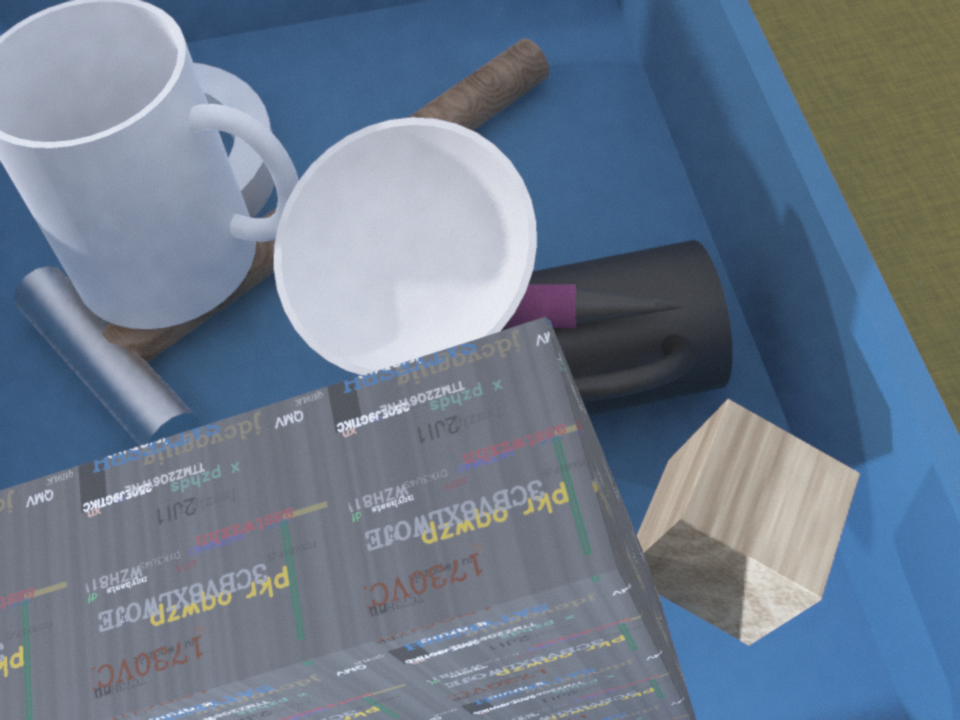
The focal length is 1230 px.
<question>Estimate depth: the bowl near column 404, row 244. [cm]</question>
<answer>49.2 cm, roughly.</answer>
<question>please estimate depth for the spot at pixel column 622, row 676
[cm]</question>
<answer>It's roughly 30.7 cm from the lens.</answer>
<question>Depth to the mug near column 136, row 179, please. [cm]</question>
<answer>The depth is 48.1 cm.</answer>
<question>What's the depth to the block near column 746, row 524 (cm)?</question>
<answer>Close to 38.7 cm.</answer>
